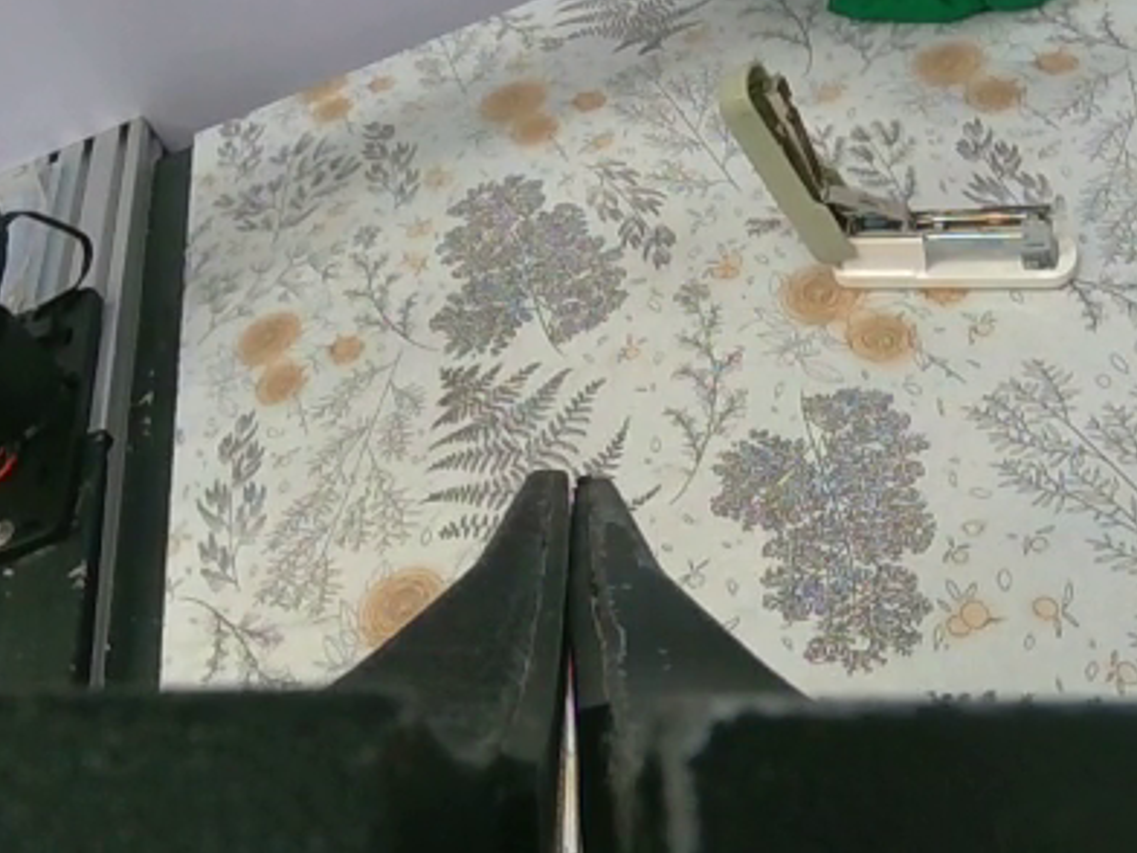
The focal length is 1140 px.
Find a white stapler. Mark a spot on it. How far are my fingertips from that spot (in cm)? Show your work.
Where the fingertips would meet: pixel (573, 503), depth ≈ 14.9 cm
White stapler: pixel (880, 245), depth ≈ 50.6 cm
Ahead = object depth - fingertip depth = 50.6 - 14.9 = 35.7 cm
Right of the fingertips ≈ 13.5 cm
Down from the fingertips ≈ -7.0 cm
Straight-line distance = sqrt(ahead^2 + right^2 + down^2) = sqrt(35.7^2 + 13.5^2 + (-7.0)^2) = 38.8 cm
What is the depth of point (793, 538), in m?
0.448
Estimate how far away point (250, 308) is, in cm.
65.5
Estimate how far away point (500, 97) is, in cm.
73.1
